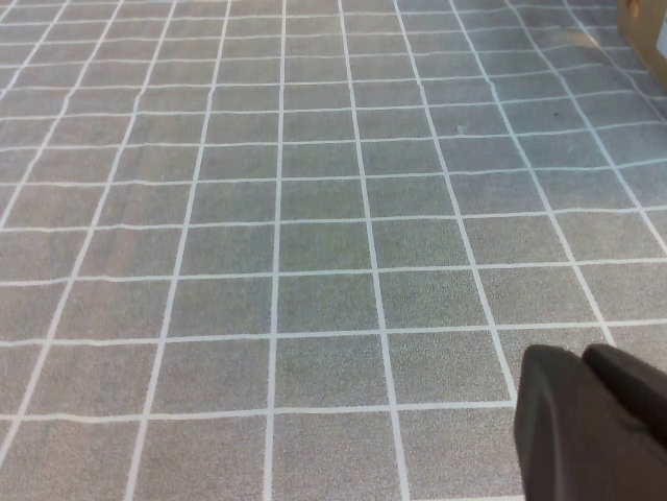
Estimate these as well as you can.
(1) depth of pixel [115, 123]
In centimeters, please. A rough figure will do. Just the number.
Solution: 41
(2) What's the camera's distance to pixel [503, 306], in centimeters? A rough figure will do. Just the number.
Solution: 29
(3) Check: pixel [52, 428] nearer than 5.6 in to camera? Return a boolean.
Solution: false
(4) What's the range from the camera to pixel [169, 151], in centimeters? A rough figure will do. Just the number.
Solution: 39
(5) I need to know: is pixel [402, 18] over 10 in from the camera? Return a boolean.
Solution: true
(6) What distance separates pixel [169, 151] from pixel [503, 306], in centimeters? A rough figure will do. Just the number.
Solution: 22
